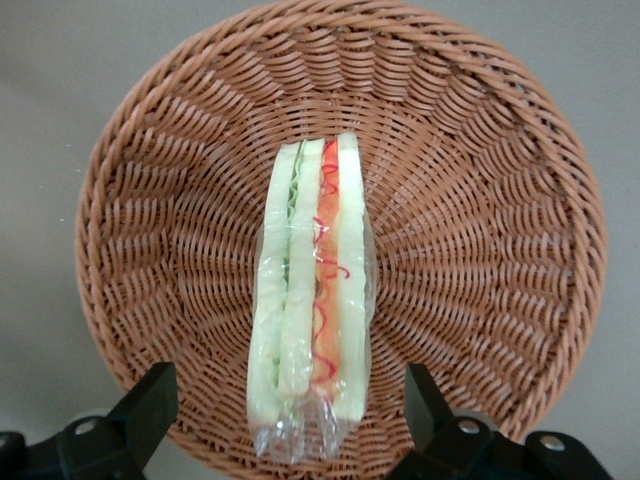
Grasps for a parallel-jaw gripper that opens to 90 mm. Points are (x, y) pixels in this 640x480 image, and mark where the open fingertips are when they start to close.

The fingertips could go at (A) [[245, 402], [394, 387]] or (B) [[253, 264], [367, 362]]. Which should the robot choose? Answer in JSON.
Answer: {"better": "A", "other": "finger_hits_object"}

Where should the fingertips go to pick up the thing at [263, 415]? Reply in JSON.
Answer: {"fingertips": [[237, 321], [387, 306]]}

